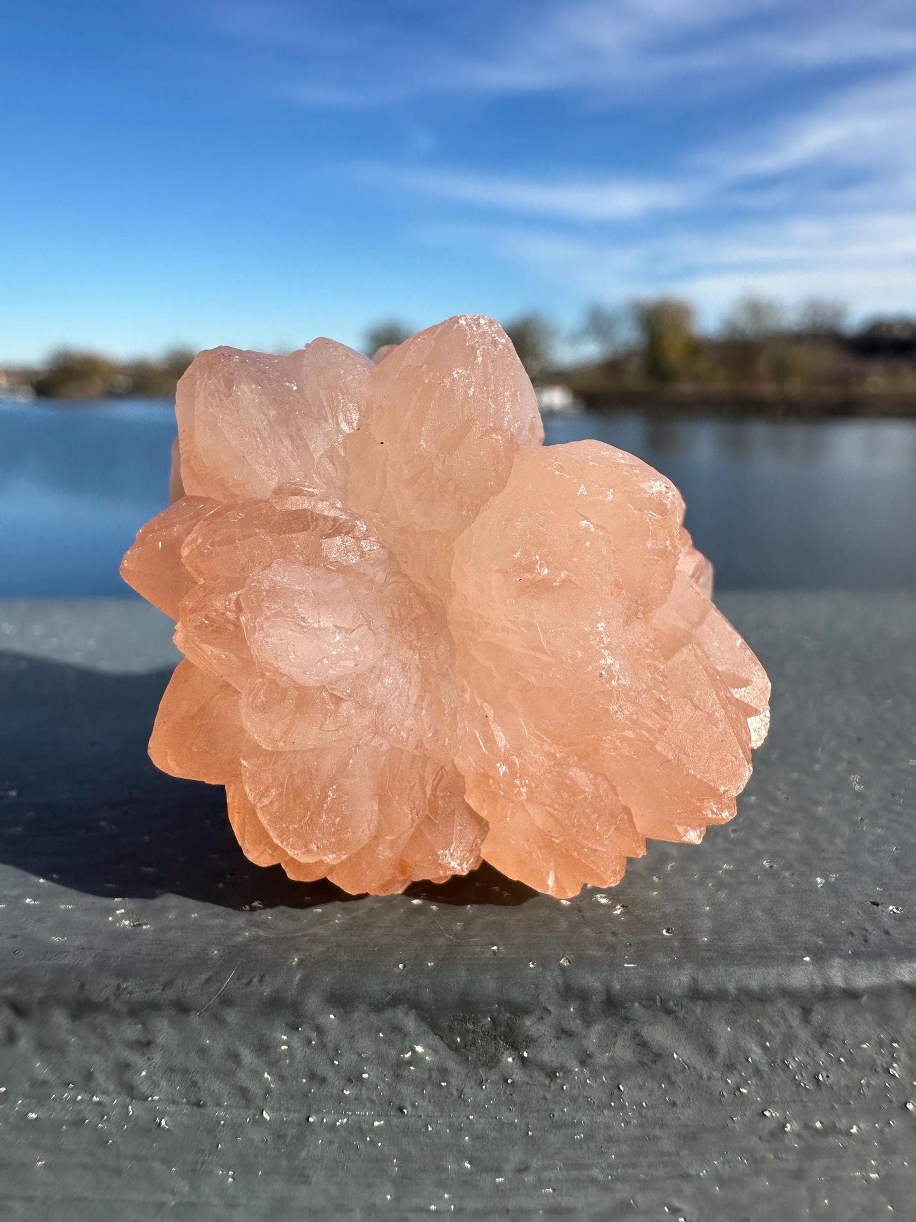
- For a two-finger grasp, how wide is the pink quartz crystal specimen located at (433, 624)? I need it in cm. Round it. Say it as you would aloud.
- Six centimetres.
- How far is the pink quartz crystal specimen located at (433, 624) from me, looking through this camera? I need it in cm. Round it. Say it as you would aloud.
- Twelve centimetres.
